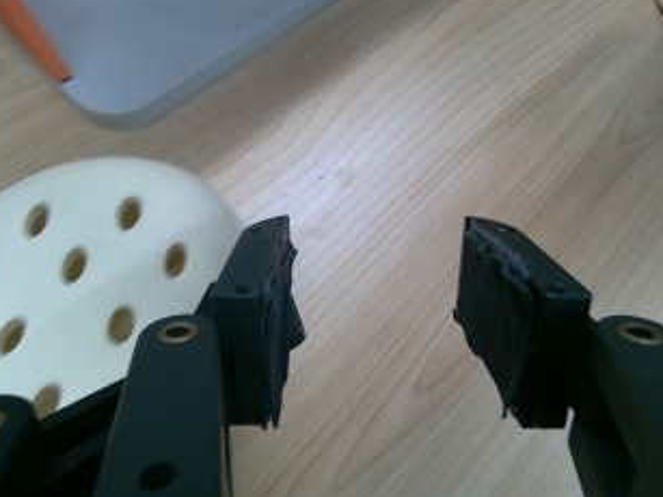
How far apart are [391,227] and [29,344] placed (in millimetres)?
148

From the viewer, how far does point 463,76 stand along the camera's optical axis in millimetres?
258

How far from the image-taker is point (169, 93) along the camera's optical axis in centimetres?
21.2

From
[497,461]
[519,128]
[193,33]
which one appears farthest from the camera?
[519,128]

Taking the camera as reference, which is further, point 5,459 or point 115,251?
point 115,251

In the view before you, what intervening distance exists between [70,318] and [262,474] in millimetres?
92

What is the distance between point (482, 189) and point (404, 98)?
0.063 m

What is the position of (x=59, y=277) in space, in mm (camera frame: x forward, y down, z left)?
(119, 8, 70)

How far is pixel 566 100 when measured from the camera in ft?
0.871

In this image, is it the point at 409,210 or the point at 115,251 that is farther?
the point at 409,210

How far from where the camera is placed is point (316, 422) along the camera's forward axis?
0.584 ft

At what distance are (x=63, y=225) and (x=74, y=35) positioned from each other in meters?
0.135

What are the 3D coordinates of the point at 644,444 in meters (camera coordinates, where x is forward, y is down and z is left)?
(0.055, 0.023, -0.037)

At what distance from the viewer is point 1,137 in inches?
7.81

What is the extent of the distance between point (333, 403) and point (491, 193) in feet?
0.418

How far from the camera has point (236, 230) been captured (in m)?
0.144

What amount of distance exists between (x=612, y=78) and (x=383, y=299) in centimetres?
20.6

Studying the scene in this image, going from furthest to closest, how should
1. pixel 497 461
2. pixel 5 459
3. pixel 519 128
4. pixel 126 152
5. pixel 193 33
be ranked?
pixel 519 128 → pixel 193 33 → pixel 126 152 → pixel 497 461 → pixel 5 459

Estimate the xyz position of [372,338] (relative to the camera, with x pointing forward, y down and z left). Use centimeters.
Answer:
(19.4, 3.7, -1.7)

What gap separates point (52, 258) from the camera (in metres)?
0.121

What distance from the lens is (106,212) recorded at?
12.7 centimetres

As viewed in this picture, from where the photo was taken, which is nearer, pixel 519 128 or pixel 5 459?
pixel 5 459

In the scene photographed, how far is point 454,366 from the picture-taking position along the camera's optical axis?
0.643ft
